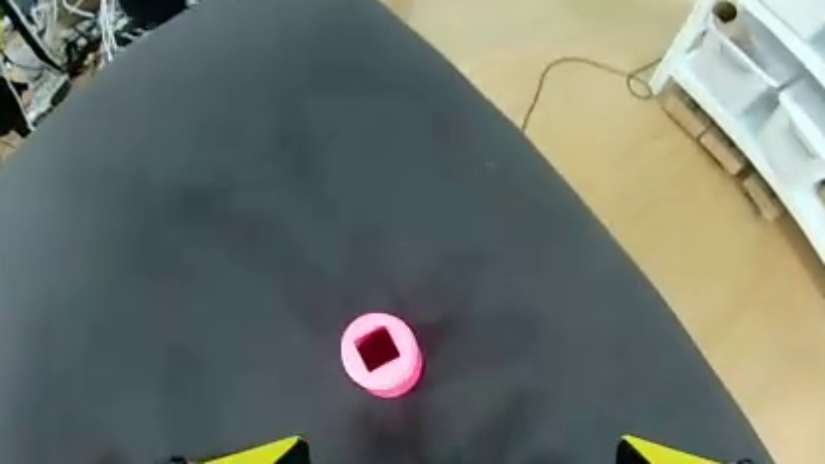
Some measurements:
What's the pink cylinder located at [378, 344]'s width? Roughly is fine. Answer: About 36 mm.
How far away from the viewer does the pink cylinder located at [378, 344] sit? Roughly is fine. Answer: About 200 mm.
